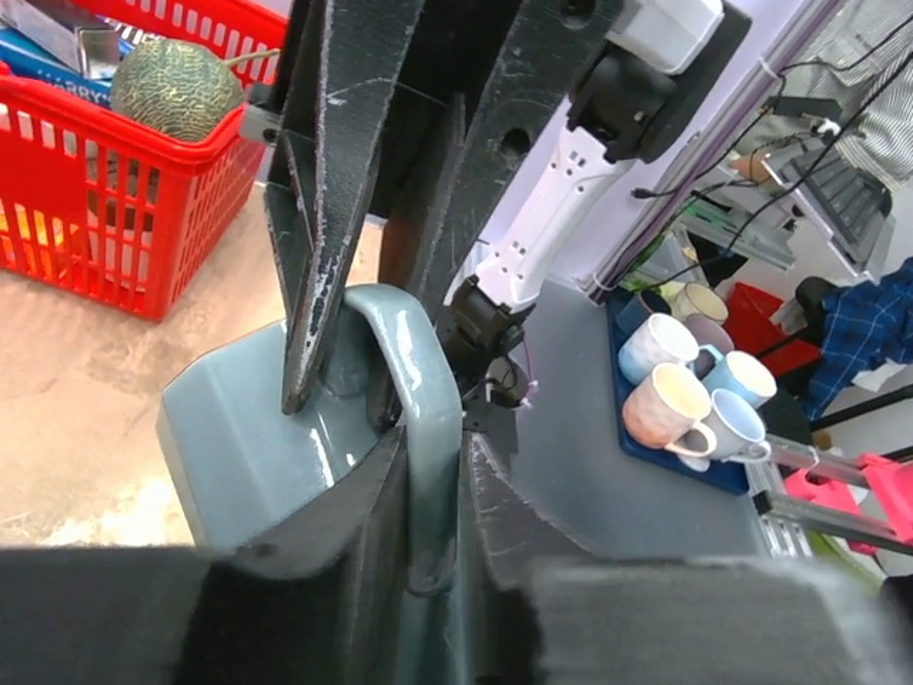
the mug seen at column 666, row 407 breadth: 126 mm.
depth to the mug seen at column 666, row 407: 718 mm.
